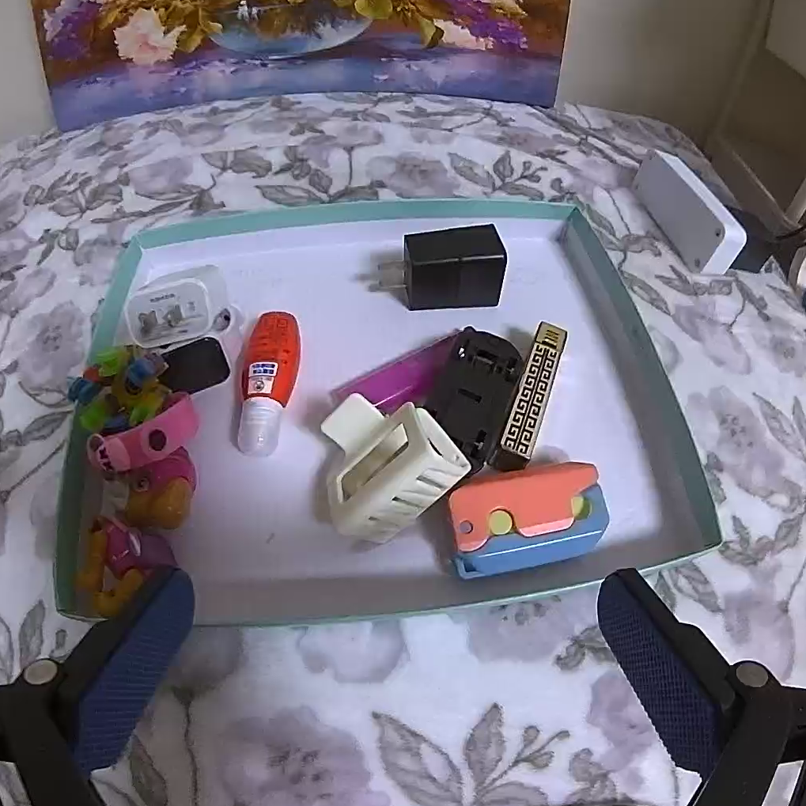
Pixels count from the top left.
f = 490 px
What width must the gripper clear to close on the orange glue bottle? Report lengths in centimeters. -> ~2.6 centimetres
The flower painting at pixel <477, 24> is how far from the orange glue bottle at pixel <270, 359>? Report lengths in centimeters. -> ~40.9 centimetres
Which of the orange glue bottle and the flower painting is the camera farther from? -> the flower painting
